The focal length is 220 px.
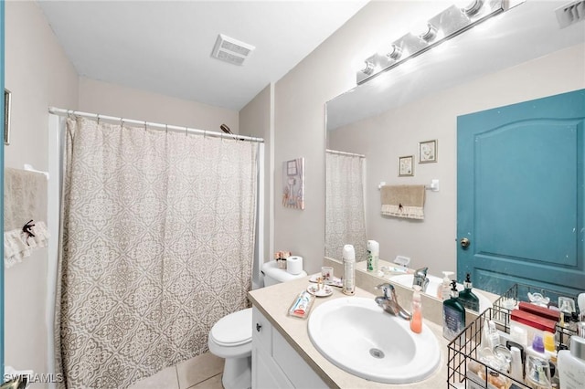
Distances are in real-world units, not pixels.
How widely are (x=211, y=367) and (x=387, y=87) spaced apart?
2256 millimetres

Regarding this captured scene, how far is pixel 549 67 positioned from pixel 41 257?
7.91 feet

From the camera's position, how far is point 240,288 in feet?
6.65

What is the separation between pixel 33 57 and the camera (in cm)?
113

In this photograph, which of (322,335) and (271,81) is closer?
(322,335)

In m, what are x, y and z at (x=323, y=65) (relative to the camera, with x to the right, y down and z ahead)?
(0.21, -0.87, 1.49)

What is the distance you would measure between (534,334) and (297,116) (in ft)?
5.30

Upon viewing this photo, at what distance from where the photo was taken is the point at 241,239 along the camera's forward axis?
6.66 feet

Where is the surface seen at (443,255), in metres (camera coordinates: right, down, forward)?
(0.61, 0.24, 0.88)

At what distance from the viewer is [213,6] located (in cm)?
122

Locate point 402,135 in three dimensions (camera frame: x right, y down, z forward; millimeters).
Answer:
(504, -270, 1011)

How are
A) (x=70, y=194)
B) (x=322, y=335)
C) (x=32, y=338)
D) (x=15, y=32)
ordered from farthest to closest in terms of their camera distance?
(x=70, y=194), (x=32, y=338), (x=15, y=32), (x=322, y=335)

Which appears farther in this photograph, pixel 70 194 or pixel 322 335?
pixel 70 194

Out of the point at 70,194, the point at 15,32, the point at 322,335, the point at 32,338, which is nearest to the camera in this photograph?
the point at 322,335

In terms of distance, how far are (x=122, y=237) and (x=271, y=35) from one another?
1.71 m

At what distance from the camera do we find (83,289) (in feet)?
4.66

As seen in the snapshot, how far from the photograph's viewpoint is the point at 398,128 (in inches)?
40.4

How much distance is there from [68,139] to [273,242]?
1.65m

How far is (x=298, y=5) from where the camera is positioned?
3.99 ft

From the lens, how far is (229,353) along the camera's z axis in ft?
4.37

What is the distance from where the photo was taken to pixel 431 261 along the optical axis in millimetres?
924

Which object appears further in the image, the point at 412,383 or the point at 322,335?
the point at 322,335

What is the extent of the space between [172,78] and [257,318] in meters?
2.06
